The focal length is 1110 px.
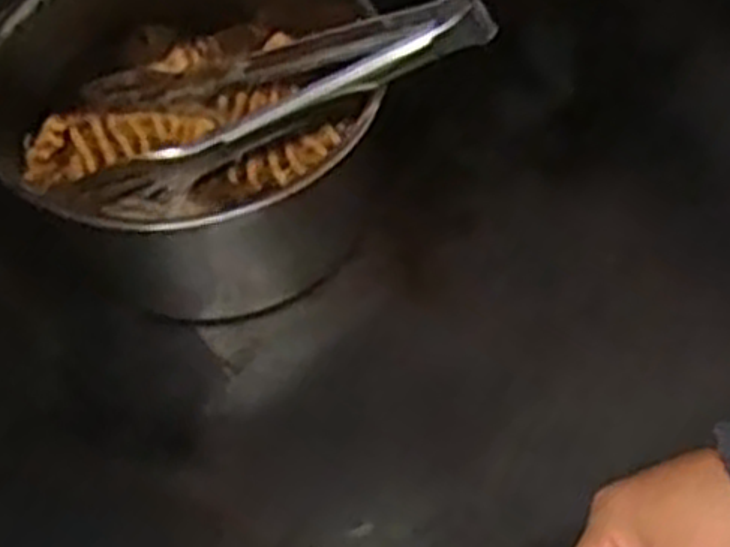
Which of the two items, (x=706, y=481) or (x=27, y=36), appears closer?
(x=706, y=481)

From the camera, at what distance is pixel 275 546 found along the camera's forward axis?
515 mm

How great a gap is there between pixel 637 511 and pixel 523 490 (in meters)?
0.145

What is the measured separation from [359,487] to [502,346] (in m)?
0.104

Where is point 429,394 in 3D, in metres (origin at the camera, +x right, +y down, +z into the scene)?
(0.033, 0.061, 0.553)

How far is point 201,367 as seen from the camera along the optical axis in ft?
1.893

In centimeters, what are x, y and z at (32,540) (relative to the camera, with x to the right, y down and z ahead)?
(-14.8, 12.1, 52.4)

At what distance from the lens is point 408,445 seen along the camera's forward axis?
541 millimetres

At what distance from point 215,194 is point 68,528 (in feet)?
0.574

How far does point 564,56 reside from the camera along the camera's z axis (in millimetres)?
682

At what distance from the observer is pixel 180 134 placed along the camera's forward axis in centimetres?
60.4

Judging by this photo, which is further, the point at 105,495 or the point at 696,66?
the point at 696,66

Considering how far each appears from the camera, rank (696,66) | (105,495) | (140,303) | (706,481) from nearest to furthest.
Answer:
1. (706,481)
2. (105,495)
3. (140,303)
4. (696,66)

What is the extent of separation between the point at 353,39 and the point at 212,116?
0.090 metres

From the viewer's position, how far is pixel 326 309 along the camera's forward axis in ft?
1.920

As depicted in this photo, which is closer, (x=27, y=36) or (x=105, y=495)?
(x=105, y=495)

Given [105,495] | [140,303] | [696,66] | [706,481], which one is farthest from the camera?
[696,66]

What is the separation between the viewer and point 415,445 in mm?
540

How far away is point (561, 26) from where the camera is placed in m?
0.686

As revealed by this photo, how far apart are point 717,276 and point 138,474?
0.318 meters

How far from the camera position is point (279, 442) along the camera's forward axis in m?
0.546

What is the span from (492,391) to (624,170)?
164 mm

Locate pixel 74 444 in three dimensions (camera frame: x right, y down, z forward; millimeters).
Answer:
(-136, 82, 549)
